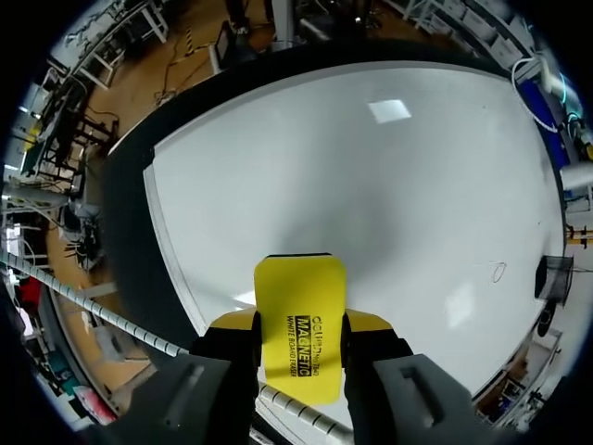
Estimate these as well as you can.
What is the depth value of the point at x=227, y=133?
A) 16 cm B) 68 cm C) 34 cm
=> A)
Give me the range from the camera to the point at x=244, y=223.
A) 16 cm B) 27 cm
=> A)
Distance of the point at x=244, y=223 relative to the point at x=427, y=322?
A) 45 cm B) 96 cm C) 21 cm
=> C)
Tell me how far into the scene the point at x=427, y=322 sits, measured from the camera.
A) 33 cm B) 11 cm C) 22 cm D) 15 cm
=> D)
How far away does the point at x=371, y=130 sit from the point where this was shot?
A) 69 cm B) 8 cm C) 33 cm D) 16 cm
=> D)
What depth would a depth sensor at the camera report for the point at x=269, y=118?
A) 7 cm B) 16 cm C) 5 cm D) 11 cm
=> B)
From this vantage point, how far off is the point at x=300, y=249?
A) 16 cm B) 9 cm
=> A)
